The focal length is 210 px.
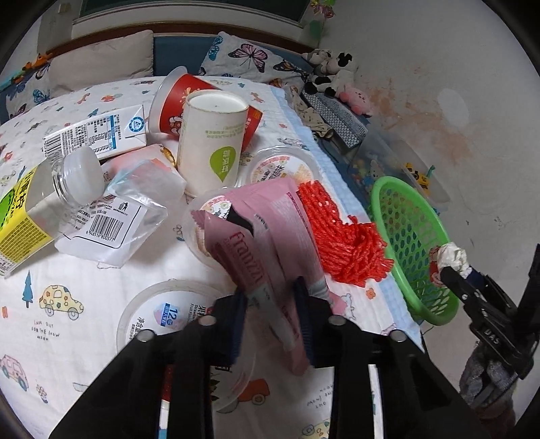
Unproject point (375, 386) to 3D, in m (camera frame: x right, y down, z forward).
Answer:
(0.096, 0.142, 0.130)

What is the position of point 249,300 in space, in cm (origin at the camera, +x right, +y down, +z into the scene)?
(-1.0, 3.7, 10.6)

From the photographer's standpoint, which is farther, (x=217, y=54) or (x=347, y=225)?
(x=217, y=54)

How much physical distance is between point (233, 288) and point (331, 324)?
0.299 feet

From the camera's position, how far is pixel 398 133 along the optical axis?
841 mm

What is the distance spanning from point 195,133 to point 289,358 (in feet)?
0.589

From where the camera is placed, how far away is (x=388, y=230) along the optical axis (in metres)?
0.418

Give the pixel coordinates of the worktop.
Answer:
(84,270)

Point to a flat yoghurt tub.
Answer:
[162, 314]

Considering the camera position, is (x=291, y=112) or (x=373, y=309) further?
(x=291, y=112)

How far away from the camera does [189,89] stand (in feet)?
0.543

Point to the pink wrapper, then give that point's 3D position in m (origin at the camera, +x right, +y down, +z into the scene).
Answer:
(257, 236), at (-0.006, 0.004, 0.104)

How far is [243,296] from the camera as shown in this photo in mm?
99

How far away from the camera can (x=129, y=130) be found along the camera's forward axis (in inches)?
5.35

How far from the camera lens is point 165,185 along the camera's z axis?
11.7 centimetres

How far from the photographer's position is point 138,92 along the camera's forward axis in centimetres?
26.7

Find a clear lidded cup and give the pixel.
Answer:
[196, 238]

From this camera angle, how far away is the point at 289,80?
0.940 meters

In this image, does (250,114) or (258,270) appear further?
(250,114)

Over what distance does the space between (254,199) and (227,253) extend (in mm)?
36

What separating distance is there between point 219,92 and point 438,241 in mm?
467

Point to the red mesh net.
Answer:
[338, 236]
